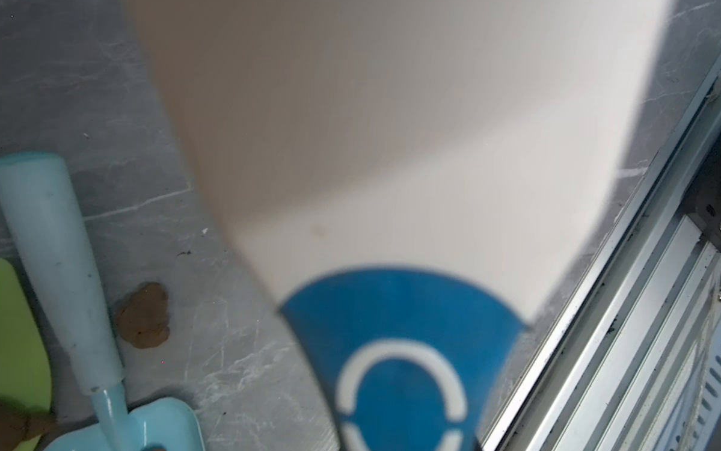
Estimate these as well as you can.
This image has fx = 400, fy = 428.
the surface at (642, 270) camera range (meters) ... 0.276
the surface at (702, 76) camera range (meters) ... 0.289
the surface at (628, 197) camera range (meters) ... 0.272
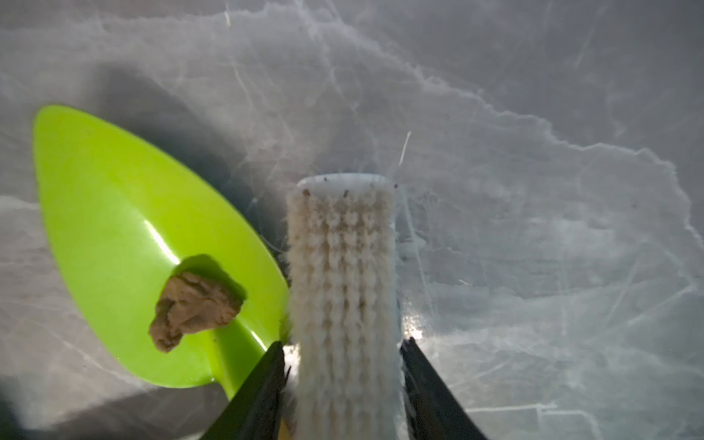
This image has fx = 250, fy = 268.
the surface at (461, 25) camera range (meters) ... 0.082
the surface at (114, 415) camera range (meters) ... 0.108
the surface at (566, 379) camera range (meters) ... 0.109
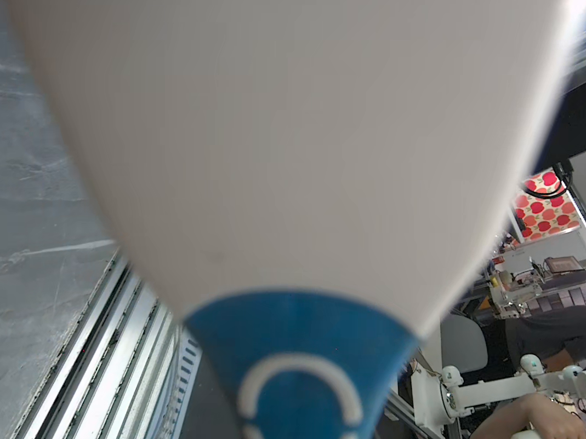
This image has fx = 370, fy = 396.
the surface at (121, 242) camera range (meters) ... 0.054
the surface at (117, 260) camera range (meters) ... 0.445
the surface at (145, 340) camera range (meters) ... 0.437
